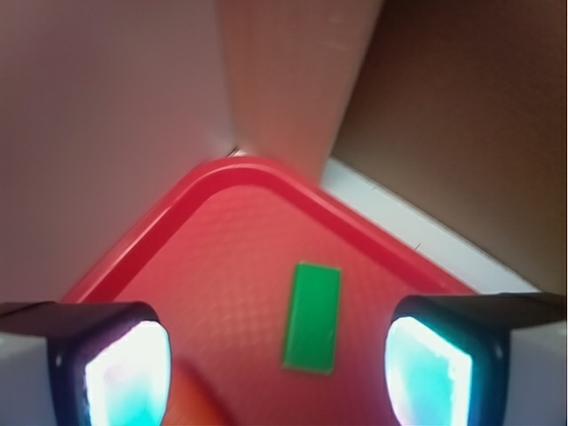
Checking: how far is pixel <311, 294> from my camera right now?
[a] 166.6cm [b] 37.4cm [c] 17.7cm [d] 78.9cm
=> c
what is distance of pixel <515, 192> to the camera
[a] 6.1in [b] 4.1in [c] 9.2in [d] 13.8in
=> a
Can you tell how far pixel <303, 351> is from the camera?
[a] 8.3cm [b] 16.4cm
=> b
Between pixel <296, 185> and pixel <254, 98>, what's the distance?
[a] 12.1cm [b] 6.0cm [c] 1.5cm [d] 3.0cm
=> b
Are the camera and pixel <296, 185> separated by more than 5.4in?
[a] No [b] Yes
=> b
